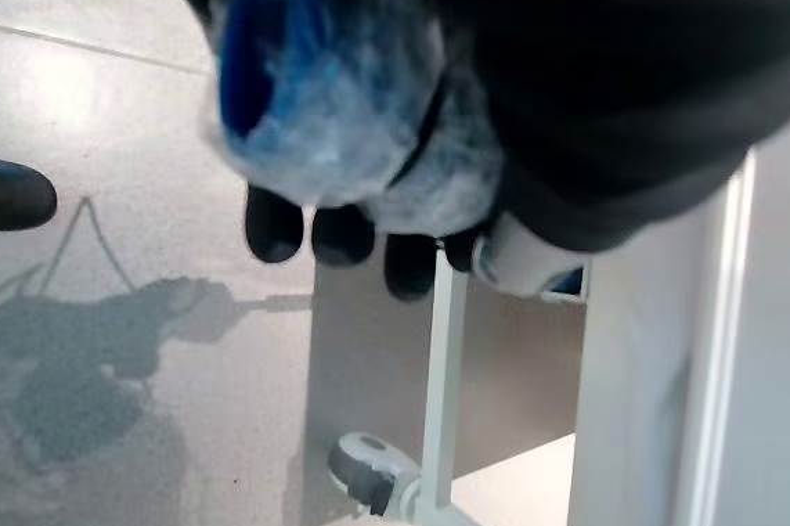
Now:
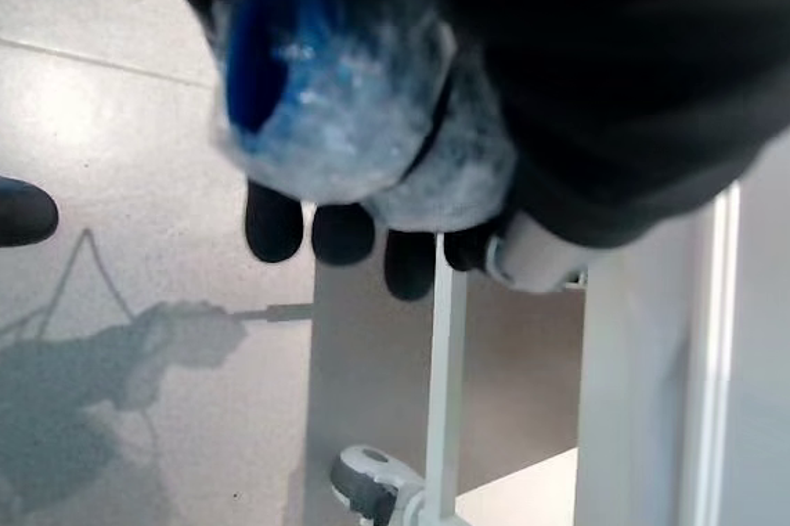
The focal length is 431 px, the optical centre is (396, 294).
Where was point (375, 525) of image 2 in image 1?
[372, 511]
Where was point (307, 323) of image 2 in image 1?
[307, 314]
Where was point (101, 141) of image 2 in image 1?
[100, 130]
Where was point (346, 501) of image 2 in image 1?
[344, 488]
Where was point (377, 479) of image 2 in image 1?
[374, 467]
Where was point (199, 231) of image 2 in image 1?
[200, 222]
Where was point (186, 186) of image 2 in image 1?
[186, 176]
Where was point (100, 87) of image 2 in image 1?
[98, 75]
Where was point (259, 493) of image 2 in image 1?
[259, 479]
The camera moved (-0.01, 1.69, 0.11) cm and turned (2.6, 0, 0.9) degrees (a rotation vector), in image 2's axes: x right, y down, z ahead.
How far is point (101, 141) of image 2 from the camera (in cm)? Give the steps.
Same point in image 1: (100, 130)
Lens distortion: small
With the camera's turn undone = (100, 130) rotated by (-2.6, 0, -0.9) degrees = (102, 157)
Parallax in y = 157 − 141 = 16 px
Pixels from centre = 157 − 294 = -137 px
Depth = (focal length × move down − pixels from centre × move ahead) / parallax = (431 × 1.69 − (-137) × 0.11) / 16 = (728.39 − (-15.07)) / 16 = 743.46 / 16 = 46.5 cm
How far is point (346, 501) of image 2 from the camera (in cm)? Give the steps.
Same point in image 1: (344, 488)
Lens distortion: small
With the camera's turn undone = (344, 488) rotated by (-2.6, 0, -0.9) degrees = (346, 513)
Parallax in y = 513 − 501 = 12 px
Pixels from centre = 513 − 294 = 219 px
Depth = (focal length × move down − pixels from centre × move ahead) / parallax = (431 × 1.69 − 219 × 0.11) / 12 = (728.39 − 24.09) / 12 = 704.3 / 12 = 58.7 cm
